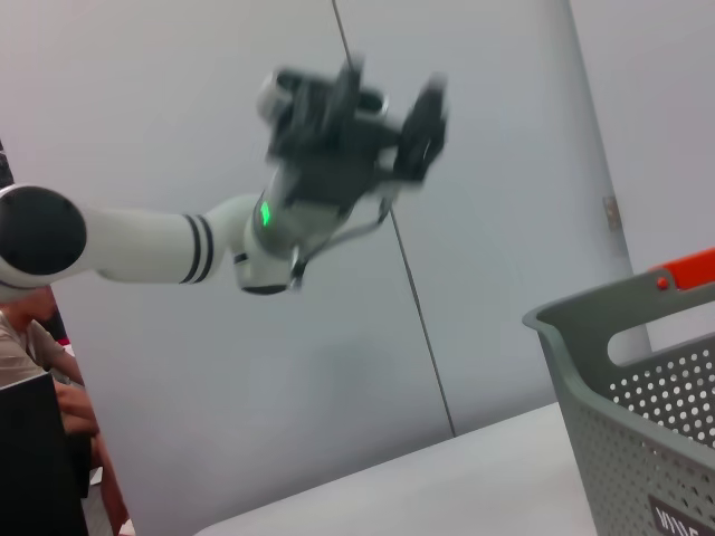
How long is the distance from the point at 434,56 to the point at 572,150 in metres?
0.202

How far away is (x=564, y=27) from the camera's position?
0.791 meters

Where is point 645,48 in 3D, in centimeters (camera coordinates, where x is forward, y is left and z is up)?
(71.0, -29.2, 23.2)

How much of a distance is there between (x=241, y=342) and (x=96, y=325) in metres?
0.164

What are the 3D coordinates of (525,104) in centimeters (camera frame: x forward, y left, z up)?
(80.4, -19.1, 19.7)

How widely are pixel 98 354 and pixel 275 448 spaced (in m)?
0.232

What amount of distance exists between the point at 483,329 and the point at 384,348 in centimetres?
12.5

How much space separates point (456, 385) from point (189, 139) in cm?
43.3

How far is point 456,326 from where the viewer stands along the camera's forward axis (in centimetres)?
83.3

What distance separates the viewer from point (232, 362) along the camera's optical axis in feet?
2.619

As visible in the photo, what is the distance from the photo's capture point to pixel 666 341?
0.838 meters

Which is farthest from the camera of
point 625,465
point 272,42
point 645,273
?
point 272,42

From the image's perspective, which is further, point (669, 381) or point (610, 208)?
point (610, 208)

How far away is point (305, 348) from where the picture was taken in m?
0.810

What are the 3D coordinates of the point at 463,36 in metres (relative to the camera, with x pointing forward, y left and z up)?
(0.779, -0.113, 0.269)

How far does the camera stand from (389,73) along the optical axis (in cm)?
77.7

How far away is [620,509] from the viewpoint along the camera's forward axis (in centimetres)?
40.9

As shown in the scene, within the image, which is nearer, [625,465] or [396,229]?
[625,465]

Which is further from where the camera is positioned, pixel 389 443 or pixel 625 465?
pixel 389 443

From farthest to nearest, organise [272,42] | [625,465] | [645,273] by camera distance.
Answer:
1. [272,42]
2. [645,273]
3. [625,465]

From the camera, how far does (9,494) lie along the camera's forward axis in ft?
2.064

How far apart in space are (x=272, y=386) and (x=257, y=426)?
1.95 inches

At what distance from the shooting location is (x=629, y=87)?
0.743 metres
